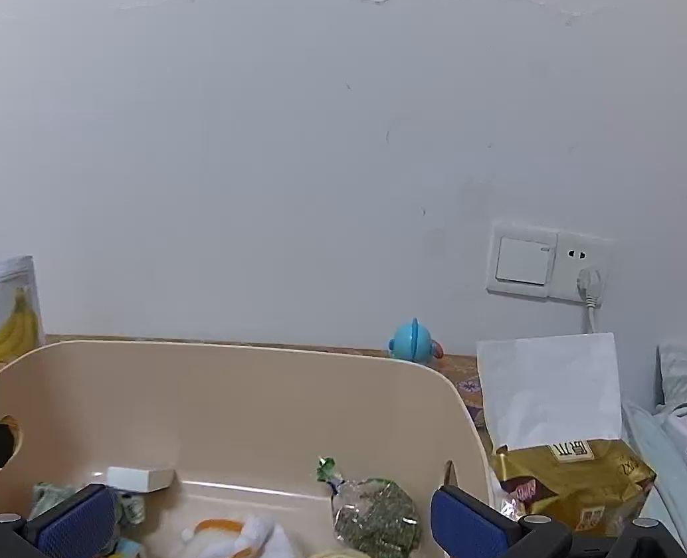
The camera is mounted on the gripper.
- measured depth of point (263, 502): 12.9 inches
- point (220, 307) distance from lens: 24.4 inches
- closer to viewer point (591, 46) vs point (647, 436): point (647, 436)
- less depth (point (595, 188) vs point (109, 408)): point (109, 408)
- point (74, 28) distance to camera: 20.4 inches
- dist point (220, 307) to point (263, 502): 13.1 inches
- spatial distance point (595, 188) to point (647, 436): 12.4 inches
